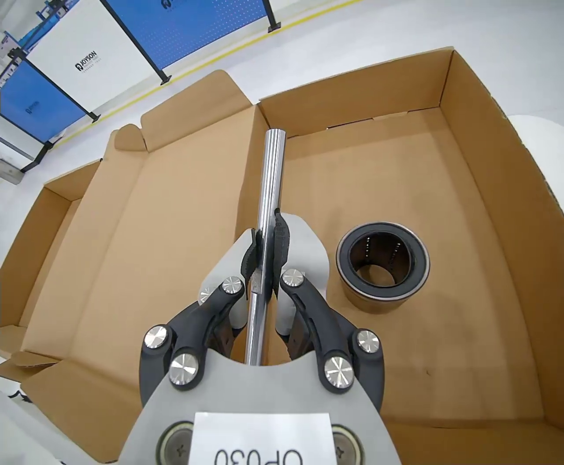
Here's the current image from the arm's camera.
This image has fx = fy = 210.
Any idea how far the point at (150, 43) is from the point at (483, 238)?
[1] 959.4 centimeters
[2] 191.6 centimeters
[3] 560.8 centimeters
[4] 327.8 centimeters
4

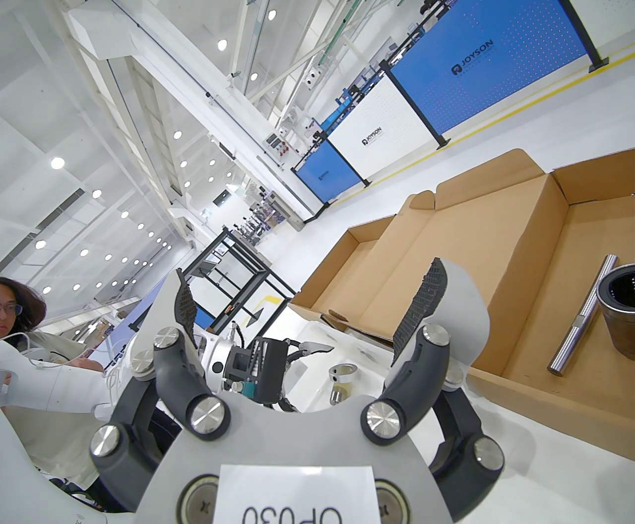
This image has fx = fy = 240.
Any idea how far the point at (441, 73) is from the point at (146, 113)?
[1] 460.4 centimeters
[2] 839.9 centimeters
1

